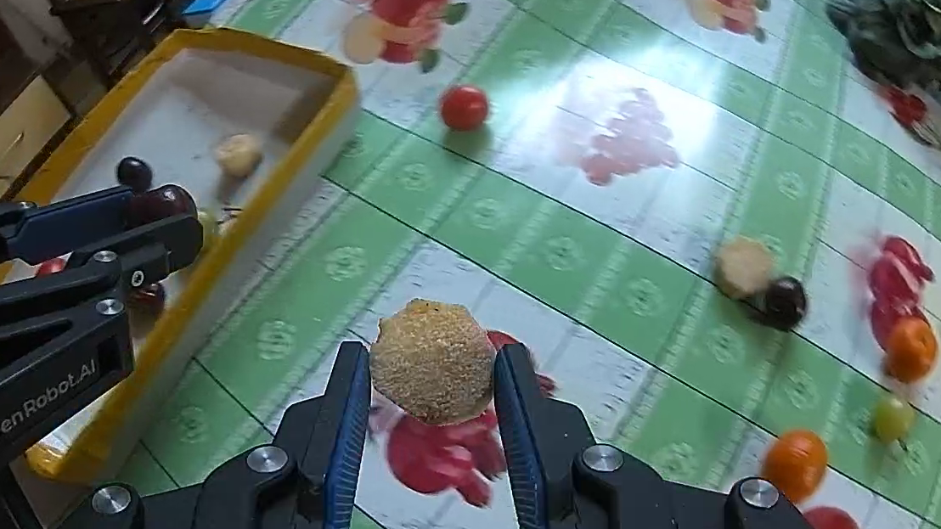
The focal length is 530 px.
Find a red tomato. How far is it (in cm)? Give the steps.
Position in the image: (463, 107)
Opposite edges: (438, 109), (490, 109)
Apparent size = 490 - 438 = 52 px
Real size: about 3.2 cm
Depth = focal length * real size / apparent size = 530 * 3.2 / 52 = 32.6 cm
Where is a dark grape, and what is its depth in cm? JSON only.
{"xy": [786, 300], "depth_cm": 21.7}
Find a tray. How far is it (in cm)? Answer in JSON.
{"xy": [283, 166], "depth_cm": 27.4}
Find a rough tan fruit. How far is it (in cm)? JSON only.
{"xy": [433, 372], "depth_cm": 11.6}
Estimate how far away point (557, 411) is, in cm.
9.2
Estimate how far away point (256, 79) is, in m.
0.366
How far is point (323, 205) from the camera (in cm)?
31.5
